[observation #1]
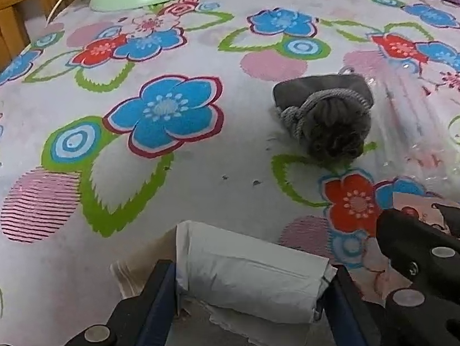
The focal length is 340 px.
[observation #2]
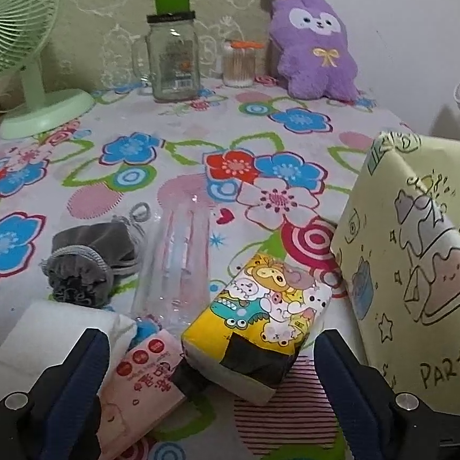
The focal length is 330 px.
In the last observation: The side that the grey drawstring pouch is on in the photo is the left.
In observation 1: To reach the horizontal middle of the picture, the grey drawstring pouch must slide left.
